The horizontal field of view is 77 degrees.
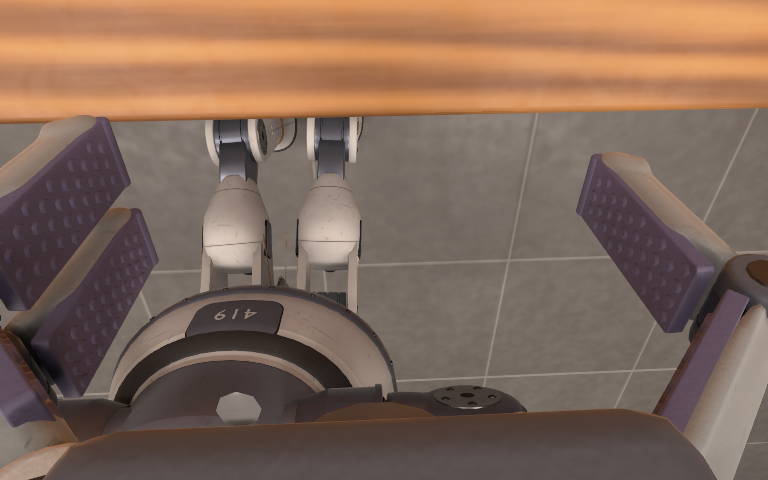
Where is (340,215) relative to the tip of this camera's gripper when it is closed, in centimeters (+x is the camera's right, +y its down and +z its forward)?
(-6.4, -2.5, 64.1)

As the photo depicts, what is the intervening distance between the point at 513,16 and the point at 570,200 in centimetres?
121.3

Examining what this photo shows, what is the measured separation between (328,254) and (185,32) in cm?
47.5

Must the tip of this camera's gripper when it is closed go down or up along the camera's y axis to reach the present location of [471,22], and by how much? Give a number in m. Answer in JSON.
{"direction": "up", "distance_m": 0.136}

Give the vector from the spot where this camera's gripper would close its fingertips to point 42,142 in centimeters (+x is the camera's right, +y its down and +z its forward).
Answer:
(-6.7, -0.7, -2.9)

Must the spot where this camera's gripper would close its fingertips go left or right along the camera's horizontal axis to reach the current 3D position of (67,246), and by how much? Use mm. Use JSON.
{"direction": "left", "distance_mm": 60}

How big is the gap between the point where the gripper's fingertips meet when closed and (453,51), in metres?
0.25

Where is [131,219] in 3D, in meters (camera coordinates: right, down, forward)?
(-0.066, -0.005, 0.127)

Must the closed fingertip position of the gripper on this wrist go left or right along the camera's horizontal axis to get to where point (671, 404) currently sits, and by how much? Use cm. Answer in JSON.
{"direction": "right", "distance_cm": 4.5}

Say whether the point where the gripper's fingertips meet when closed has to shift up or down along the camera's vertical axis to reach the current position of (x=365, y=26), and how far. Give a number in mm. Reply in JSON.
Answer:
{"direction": "up", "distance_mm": 132}

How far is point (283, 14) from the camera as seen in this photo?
0.33 m

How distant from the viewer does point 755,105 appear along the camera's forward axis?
384 mm

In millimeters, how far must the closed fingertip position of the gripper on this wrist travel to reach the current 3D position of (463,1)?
251

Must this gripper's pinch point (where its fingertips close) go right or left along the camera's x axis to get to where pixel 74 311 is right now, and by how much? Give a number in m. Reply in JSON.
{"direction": "left", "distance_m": 0.059}

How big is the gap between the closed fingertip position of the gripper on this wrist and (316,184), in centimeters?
69.1

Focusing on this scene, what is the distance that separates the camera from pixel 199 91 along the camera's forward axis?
35.4 centimetres

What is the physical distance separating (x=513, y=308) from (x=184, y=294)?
1.12m

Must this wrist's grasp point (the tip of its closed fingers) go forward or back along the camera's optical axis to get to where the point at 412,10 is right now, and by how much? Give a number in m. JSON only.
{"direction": "forward", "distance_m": 0.197}

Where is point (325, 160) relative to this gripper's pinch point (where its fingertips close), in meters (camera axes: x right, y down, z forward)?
(-0.094, -0.121, 0.694)

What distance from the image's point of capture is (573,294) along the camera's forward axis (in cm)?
168.9
